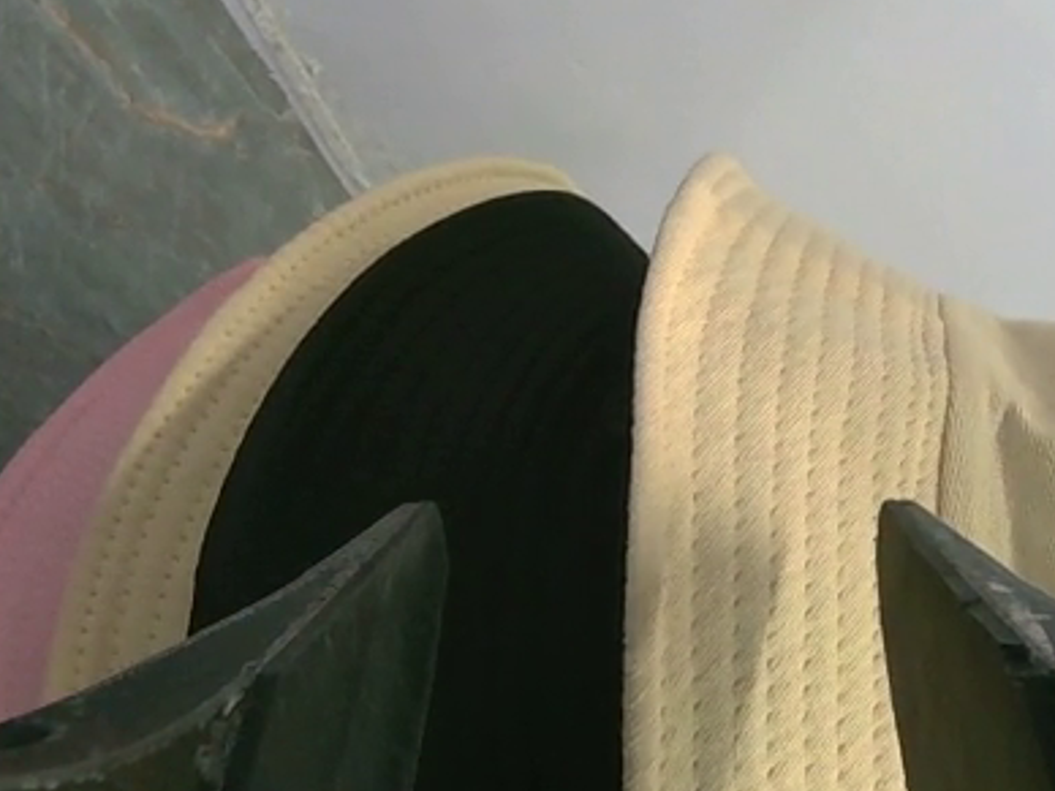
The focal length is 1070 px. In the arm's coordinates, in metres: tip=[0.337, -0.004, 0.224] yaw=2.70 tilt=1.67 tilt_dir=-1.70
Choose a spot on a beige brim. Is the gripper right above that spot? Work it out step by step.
Beige brim: pixel (131, 583)
Spot straight below the gripper: (628, 528)
Gap right in the picture ~ 0.003 m
Gap up in the picture ~ 0.027 m (measured parallel to the ground, though from here the point appears below the landing spot)
Picture right, in the arm's axes = (cos(yaw), sin(yaw)) = (cos(2.70), sin(2.70)) = (-0.904, 0.427)
Picture up, in the arm's axes = (-sin(yaw), cos(yaw)) = (-0.427, -0.904)
Move = gap right * picture right + gap up * picture up = 0.003 * (-0.904, 0.427) + 0.027 * (-0.427, -0.904) = (-0.014, -0.023) m
New position = tip + move = (0.337, -0.004) + (-0.014, -0.023) = (0.323, -0.027) m
Distance to move = sqrt((-0.014)**2 + (-0.023)**2) = 0.027 m
Lined up (within 0.02 m)? 0.027 >= 0.02, so no
